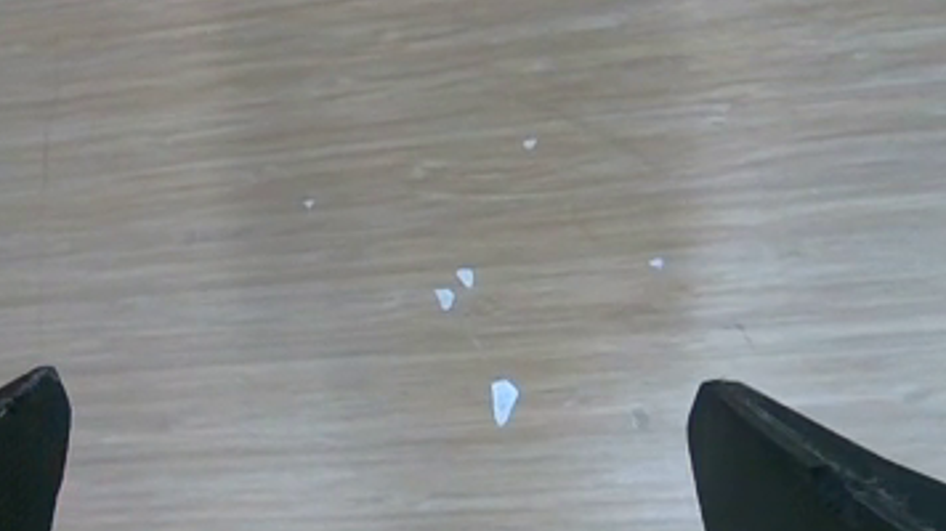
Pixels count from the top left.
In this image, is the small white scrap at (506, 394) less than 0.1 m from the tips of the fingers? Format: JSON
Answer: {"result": false}
